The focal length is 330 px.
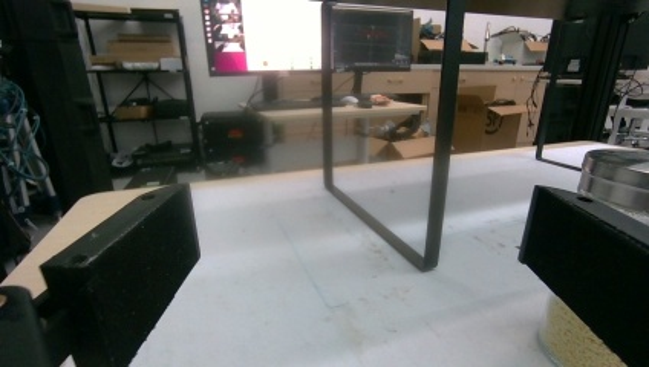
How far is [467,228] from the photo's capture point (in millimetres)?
301

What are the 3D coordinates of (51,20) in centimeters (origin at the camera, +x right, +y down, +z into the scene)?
(-136.8, -81.9, 164.8)

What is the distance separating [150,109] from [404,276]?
2848 millimetres

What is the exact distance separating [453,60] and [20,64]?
225.3cm

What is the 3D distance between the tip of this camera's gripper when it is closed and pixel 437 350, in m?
0.11

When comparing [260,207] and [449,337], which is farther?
[260,207]

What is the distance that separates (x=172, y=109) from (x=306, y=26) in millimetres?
1567

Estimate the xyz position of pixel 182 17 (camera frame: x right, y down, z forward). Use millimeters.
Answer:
(-1147, -1347, 2660)

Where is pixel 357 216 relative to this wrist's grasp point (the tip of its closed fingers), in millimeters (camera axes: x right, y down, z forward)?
(22, 24, 213)

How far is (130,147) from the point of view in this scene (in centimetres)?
284.6

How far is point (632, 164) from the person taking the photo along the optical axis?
0.13 m

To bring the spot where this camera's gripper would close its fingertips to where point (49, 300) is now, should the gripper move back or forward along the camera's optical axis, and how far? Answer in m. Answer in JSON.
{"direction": "back", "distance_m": 0.058}

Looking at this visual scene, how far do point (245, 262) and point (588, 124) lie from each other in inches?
63.12

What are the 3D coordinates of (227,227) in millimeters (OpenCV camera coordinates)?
(-91, 40, 309)

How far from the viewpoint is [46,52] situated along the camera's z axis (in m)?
1.67

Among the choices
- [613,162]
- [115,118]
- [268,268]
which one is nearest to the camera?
[613,162]

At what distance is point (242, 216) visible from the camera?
33.0 centimetres

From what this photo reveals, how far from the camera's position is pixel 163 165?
98.75 inches

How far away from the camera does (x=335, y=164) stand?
39.8cm

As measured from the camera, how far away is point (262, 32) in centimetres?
151.0

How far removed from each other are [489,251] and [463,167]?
0.24 metres

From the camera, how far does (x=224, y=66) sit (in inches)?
58.69

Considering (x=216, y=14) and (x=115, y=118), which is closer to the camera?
(x=216, y=14)

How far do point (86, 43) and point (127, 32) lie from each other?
30.8 centimetres

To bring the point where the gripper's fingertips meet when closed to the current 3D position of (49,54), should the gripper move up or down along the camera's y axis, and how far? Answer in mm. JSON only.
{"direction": "up", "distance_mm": 670}

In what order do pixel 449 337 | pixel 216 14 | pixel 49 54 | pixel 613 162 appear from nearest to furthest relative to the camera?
pixel 613 162 → pixel 449 337 → pixel 216 14 → pixel 49 54

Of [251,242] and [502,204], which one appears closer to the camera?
[251,242]
